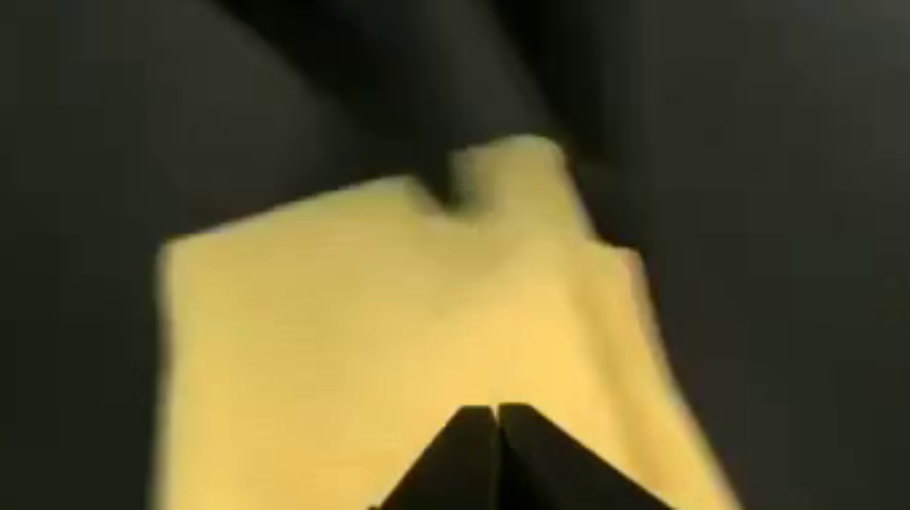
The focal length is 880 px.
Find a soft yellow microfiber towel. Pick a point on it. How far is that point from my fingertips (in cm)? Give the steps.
Where the fingertips would meet: pixel (492, 441), depth: about 10.9 cm
Soft yellow microfiber towel: pixel (369, 312), depth: about 19.8 cm
Forward = object depth - fingertip depth = 19.8 - 10.9 = 8.9 cm
Right of the fingertips: about -1.9 cm
Down from the fingertips: about -1.4 cm
Total distance = sqrt(forward^2 + right^2 + down^2) = sqrt(8.9^2 + (-1.9)^2 + (-1.4)^2) = 9.2 cm
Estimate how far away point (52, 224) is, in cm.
23.2
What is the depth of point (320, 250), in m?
0.21
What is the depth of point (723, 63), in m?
0.25
